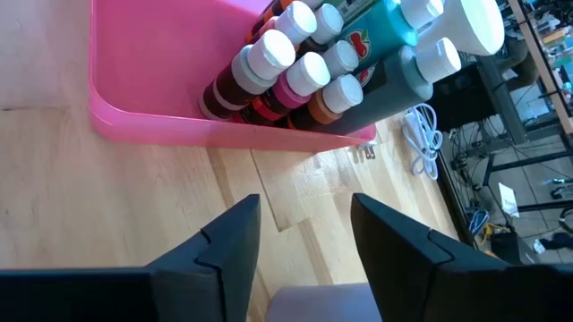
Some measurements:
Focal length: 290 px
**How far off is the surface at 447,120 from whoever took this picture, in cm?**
260.7cm.

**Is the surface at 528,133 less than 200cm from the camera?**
No.

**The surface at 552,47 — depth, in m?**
2.386m.

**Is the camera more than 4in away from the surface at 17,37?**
Yes.

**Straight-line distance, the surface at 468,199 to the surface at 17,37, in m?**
3.215m.

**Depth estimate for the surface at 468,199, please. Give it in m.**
2.731m.

